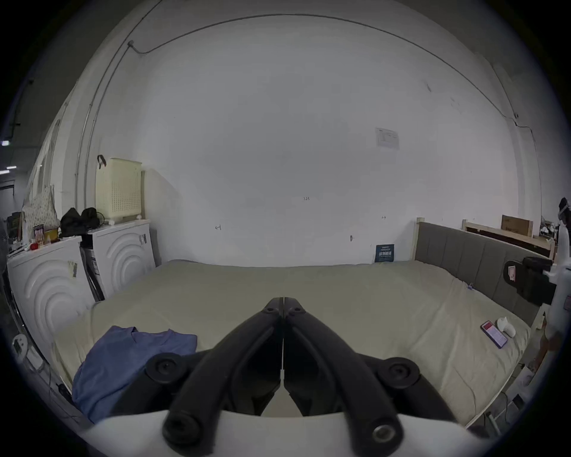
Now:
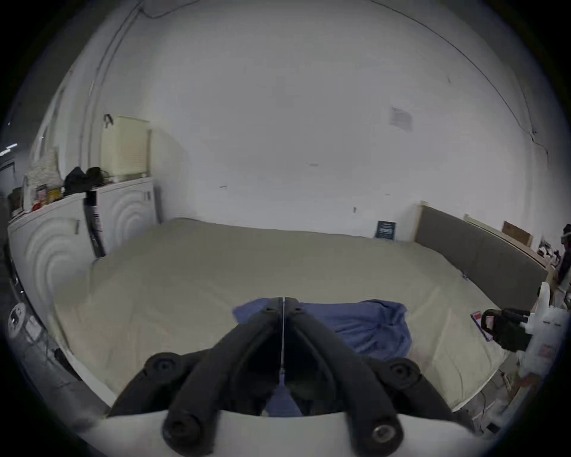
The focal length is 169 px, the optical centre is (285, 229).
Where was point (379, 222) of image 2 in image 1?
[377, 246]
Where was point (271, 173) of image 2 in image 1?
[263, 211]
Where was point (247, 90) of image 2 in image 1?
[233, 128]
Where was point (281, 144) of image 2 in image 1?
[270, 180]
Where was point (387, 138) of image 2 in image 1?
[375, 161]
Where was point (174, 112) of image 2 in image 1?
[164, 153]
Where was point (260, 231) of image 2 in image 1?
[258, 270]
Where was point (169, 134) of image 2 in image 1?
[162, 175]
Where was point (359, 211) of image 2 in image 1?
[356, 239]
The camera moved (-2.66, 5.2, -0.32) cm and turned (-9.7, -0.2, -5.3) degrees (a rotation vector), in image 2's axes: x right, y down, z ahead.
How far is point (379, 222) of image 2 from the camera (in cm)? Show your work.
Match in image 1: (377, 246)
Lens distortion: too large to triangulate
Depth by eye ≈ 120.0 cm
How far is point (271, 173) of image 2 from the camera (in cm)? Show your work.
Match in image 1: (263, 211)
Lens distortion: small
Without the rotation = (263, 211) rotated by (9.7, 0.2, 5.3) degrees = (266, 179)
Disparity in y = 179 - 173 = 6 px, too small to triangulate
Depth by eye ≈ 112.4 cm
